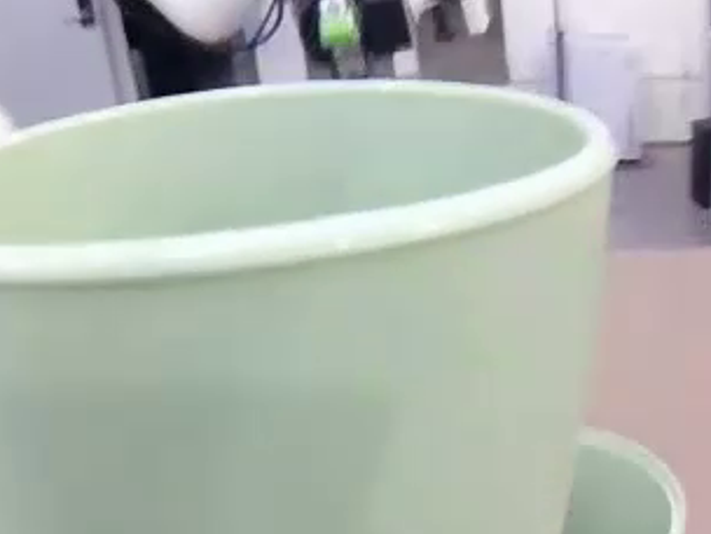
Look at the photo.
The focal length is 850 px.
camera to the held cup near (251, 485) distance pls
6.5 cm
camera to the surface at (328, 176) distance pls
12.7 cm
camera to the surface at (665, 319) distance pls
72.3 cm
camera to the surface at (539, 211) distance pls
6.6 cm
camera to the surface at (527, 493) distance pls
8.0 cm
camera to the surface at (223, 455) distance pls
6.4 cm
